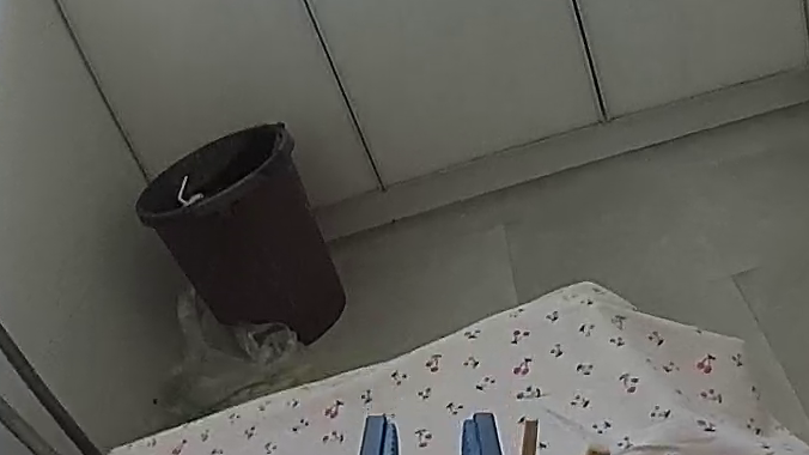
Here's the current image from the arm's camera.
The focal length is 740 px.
Q1. To find the dark bin near (249, 244) in a copy of this photo flipped top-to-bottom, should you look on the left or right?
A1. Left.

Q2. Which side of the dark bin near (249, 244) would you tap to send it toward the middle of the picture, left or right?
A2. Left.

